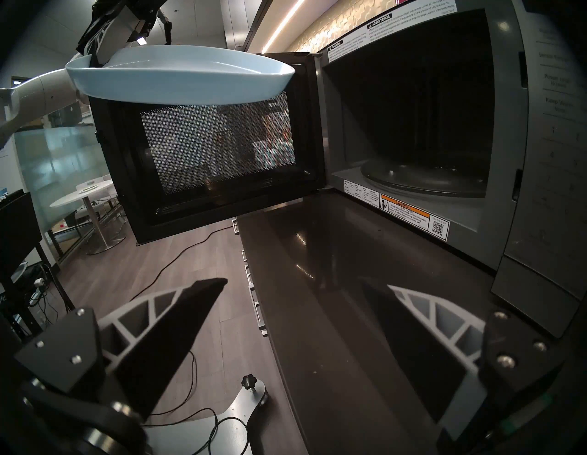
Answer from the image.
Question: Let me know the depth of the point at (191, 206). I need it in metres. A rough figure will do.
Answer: ~0.42m

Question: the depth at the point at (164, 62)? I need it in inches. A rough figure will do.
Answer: ~8in

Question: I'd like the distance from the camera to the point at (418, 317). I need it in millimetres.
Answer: ~71mm

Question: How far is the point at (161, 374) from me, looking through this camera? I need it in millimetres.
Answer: ~63mm

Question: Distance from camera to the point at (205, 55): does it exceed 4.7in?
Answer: Yes

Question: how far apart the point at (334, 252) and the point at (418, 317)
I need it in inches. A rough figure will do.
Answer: ~9in

